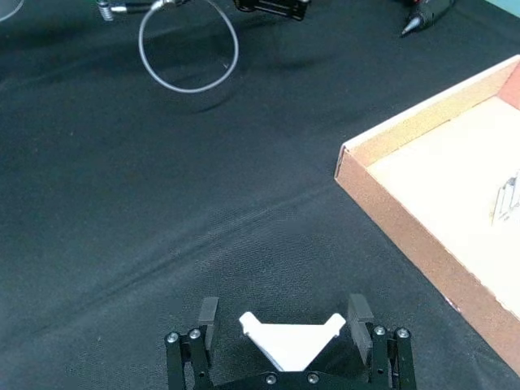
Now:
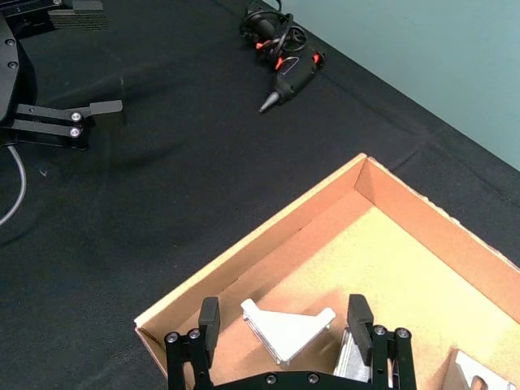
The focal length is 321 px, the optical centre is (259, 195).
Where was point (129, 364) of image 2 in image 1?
[319, 193]
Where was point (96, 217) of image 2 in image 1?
[273, 98]
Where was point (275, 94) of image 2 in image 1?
[417, 19]
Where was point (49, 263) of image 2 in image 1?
[242, 124]
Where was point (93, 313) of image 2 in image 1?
[284, 158]
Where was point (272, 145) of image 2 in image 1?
[415, 61]
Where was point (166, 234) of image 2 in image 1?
[333, 114]
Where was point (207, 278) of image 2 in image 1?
[393, 127]
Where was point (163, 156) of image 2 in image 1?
[321, 61]
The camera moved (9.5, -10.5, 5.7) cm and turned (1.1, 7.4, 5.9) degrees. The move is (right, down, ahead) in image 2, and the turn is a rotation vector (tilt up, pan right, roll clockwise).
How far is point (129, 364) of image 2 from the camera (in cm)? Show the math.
Same point in image 1: (319, 193)
Lens distortion: small
Without the rotation = (319, 193) rotated by (-1.1, -7.4, -5.9) degrees = (277, 195)
Disparity in y = 195 − 364 = -169 px
Pixels from centre = 195 − 195 = 0 px
Depth = (focal length × move down − pixels from centre × move ahead) / disparity = (321 × (-10.5) − 0 × 5.7) / (-169) = (-3370.5 − 0) / (-169) = -3370.5 / (-169) = 19.9 cm
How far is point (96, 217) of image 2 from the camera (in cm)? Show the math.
Same point in image 1: (273, 98)
Lens distortion: small
Without the rotation = (273, 98) rotated by (-1.1, -7.4, -5.9) degrees = (222, 105)
Disparity in x = 222 − 96 = 126 px
Pixels from centre = 222 − 259 = -37 px
Depth = (focal length × move right − pixels from centre × move ahead) / disparity = (321 × 9.5 − (-37) × 5.7) / 126 = (3049.5 − (-210.9)) / 126 = 3260.4 / 126 = 25.9 cm
